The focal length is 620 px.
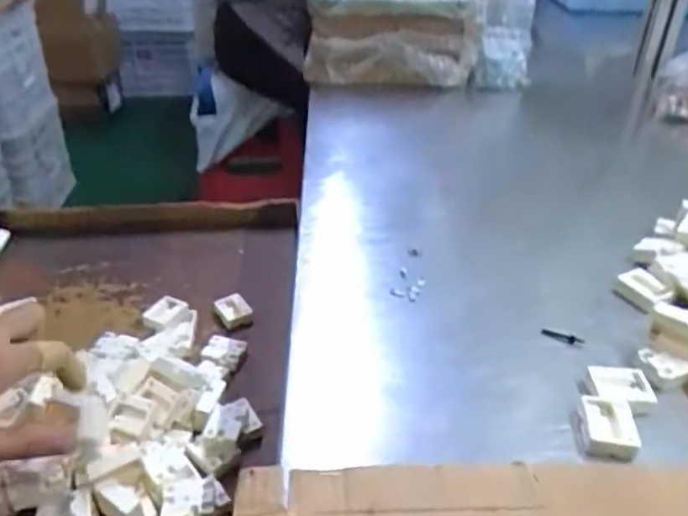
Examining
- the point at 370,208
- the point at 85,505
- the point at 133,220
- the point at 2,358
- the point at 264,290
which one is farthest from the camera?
the point at 133,220

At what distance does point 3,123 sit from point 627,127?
2211 mm

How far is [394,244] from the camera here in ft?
1.812

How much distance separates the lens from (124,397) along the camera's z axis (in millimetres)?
480

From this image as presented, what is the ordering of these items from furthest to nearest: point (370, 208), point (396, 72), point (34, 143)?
point (34, 143) → point (396, 72) → point (370, 208)

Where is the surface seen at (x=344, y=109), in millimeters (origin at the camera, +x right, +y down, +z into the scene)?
(1, -188, 781)

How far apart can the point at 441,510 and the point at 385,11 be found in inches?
31.08

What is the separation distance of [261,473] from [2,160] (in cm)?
211.4

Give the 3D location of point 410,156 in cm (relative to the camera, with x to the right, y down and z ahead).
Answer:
(8.4, -12.8, 78.1)

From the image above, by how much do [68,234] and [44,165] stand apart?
4.777ft

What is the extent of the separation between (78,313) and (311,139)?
0.331m

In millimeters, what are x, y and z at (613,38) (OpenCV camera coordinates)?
(637, -520, 1463)

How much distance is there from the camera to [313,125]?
2.509ft

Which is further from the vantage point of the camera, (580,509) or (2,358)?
(2,358)

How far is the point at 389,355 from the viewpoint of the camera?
0.438 m

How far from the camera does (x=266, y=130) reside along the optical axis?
6.963ft

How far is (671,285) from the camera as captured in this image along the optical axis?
1.577 ft

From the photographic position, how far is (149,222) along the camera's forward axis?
79.3 cm

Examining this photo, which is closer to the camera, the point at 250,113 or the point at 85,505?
the point at 85,505

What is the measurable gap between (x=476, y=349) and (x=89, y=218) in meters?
0.577

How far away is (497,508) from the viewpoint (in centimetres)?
32.1

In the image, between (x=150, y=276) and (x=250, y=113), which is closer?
(x=150, y=276)

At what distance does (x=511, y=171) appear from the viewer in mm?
882
